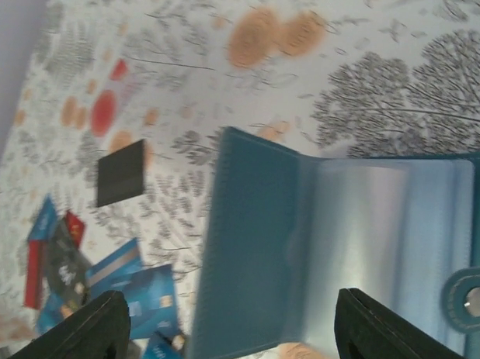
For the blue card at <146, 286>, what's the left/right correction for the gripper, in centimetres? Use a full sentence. Compared with the fingertips, the blue card at <146, 286> sits off to the side by 7.5 cm left.
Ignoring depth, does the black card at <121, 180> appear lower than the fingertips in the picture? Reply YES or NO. NO.
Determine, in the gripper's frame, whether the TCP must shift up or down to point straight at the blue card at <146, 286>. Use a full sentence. For pointing at the blue card at <146, 286>, the required vertical shift in the gripper's frame is down.
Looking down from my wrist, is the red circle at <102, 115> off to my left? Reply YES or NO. YES
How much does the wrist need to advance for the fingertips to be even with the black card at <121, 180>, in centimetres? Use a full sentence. The fingertips would come level with the black card at <121, 180> after a forward move of 22.4 cm.
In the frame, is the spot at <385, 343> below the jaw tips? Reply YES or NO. YES.
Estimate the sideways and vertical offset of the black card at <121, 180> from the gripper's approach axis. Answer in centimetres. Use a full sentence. The in-plane displacement from the gripper axis to the black card at <121, 180> amounts to 11.4 cm left and 6.1 cm down.
